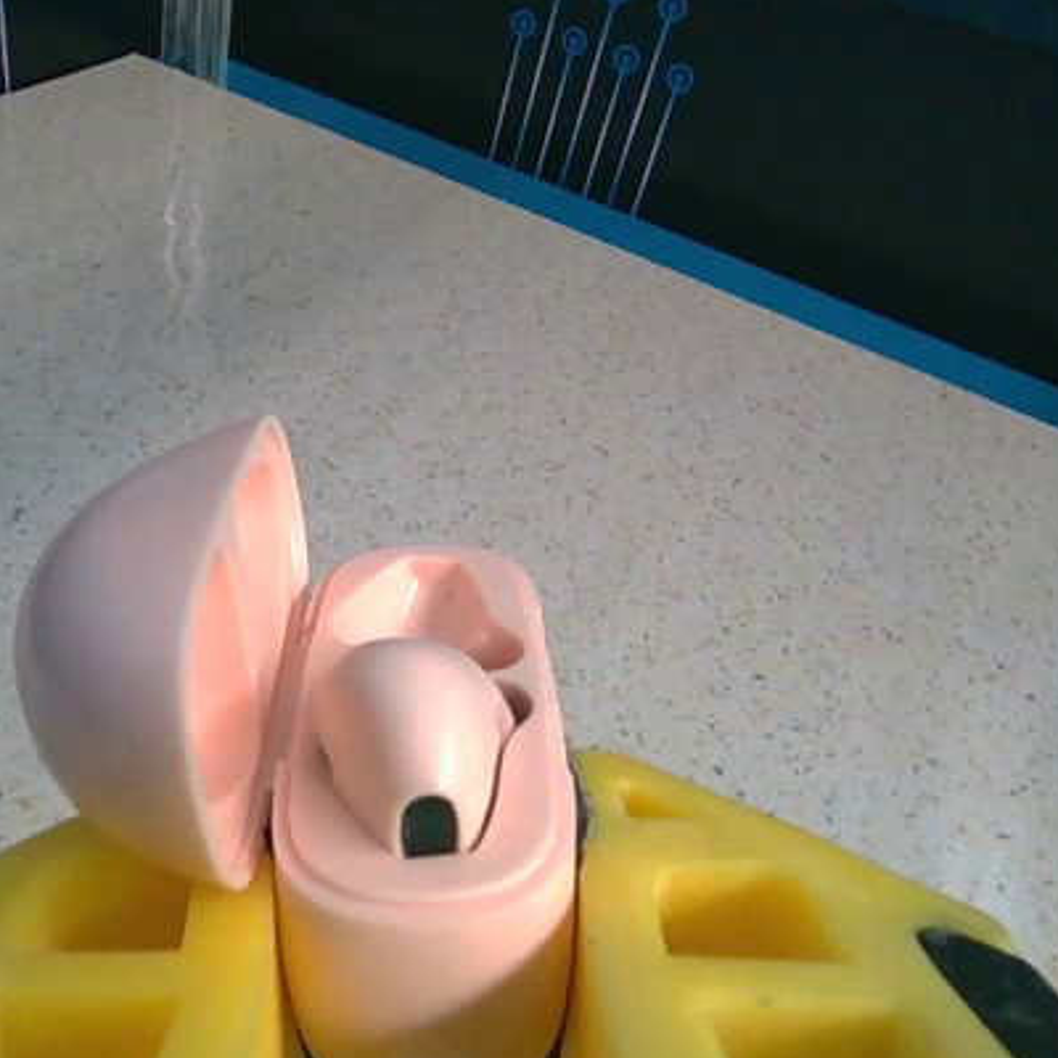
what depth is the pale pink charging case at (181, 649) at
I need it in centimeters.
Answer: 5.9
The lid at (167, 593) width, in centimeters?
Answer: 2.0
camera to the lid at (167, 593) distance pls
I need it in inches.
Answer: 2.5
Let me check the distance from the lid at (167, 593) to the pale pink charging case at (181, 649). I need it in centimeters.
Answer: 0.5
